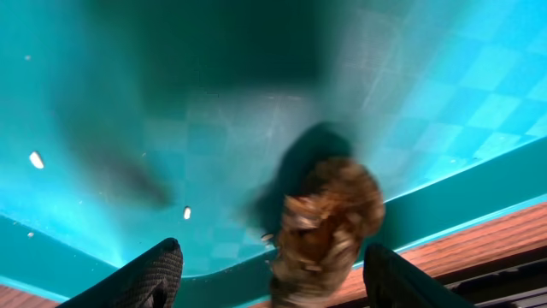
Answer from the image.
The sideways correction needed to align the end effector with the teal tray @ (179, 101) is 2.5 cm left.
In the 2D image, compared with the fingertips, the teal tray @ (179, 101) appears higher.
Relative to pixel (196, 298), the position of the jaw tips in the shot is higher.
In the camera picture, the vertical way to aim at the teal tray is up.
